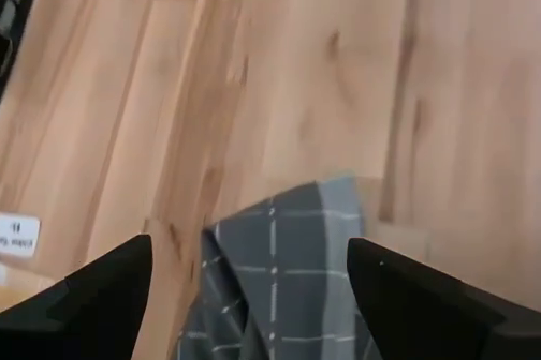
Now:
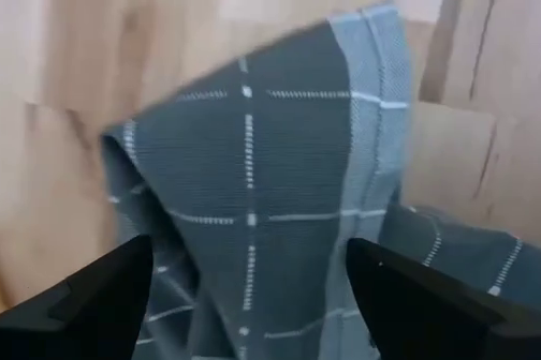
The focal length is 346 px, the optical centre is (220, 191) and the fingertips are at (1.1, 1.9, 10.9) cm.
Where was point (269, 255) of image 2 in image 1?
[286, 292]
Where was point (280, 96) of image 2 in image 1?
[289, 213]
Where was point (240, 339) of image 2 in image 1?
[270, 343]
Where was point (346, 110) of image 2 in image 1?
[323, 219]
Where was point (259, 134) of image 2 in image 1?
[278, 229]
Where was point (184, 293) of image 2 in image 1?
[238, 328]
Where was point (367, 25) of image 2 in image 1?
[336, 183]
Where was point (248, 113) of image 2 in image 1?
[273, 220]
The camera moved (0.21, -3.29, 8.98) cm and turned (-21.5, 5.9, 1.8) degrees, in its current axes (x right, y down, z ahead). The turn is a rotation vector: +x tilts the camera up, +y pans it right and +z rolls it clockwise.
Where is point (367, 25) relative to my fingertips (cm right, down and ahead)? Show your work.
Match in image 1: (336, 183)
Lens distortion: small
With the camera's turn undone = (336, 183) rotated by (21.5, -5.9, -1.8) degrees = (303, 44)
Disparity in x = 303 − 367 = -64 px
Pixels from centre = 303 − 220 = 83 px
Depth = (focal length × move right − pixels from centre × move ahead) ÷ disparity = (346 × 0.21 − 83 × 8.98) ÷ (-64) = (72.66 − 745.34) ÷ (-64) = -672.68 ÷ (-64) = 10.5 cm
Right of the camera = (x − centre x) × depth ÷ focal length = (367 − 220) × 10.5 ÷ 346 = 4.5 cm
Down from the camera = (y − centre y) × depth ÷ focal length = (25 − 191) × 10.5 ÷ 346 = -5.0 cm
From the fingertips = (right, down, depth) − fingertips = (4.5, -5.0, 10.5) − (1.1, 1.9, 10.9) = (3.4, -6.9, -0.4) cm
Between the fingers? no
